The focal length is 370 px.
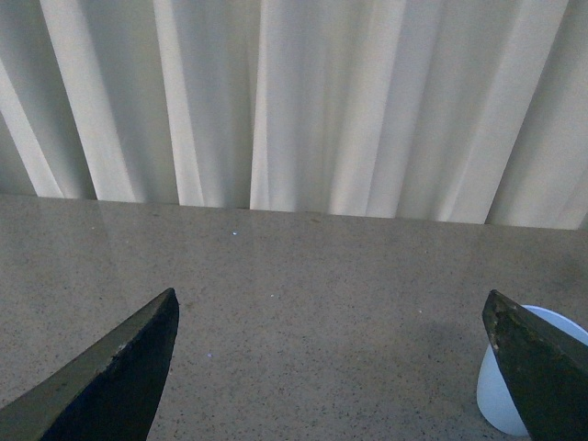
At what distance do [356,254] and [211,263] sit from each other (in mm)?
219

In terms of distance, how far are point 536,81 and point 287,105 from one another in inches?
14.15

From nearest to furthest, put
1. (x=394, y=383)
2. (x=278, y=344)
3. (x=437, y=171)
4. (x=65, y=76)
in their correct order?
(x=394, y=383), (x=278, y=344), (x=65, y=76), (x=437, y=171)

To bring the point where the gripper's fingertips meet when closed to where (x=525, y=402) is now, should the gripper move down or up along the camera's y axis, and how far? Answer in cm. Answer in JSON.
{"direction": "down", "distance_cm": 1.9}

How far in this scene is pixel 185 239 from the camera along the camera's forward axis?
1.930 feet

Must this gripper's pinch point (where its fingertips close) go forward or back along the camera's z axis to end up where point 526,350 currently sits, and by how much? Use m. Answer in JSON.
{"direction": "back", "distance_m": 0.019}

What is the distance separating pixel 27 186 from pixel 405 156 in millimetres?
703

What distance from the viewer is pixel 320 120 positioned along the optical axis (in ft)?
1.961

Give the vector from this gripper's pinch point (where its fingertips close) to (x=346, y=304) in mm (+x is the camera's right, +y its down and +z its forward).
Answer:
(60, 80, 372)

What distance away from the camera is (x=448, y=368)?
395 mm

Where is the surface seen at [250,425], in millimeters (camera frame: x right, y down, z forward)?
(-40, 183, 334)

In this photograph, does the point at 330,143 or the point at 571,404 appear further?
the point at 330,143

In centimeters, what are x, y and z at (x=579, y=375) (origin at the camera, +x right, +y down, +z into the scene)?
(5.5, 2.9, 7.0)

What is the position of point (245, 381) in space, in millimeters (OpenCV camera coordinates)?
(-49, 159, 372)

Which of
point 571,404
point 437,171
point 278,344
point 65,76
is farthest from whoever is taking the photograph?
point 437,171

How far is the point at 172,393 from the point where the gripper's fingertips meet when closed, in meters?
0.319

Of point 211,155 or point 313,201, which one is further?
point 313,201

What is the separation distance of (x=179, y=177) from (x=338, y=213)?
0.292 m

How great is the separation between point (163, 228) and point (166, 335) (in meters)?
0.554

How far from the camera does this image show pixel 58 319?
0.434 meters

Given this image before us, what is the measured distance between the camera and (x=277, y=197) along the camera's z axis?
2.161ft

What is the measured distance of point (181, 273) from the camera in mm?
515

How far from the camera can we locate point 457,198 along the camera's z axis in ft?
2.077

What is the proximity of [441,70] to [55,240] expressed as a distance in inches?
25.50

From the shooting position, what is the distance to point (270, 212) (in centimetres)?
67.1

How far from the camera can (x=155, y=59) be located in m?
0.552

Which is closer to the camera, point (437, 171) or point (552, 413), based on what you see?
point (552, 413)
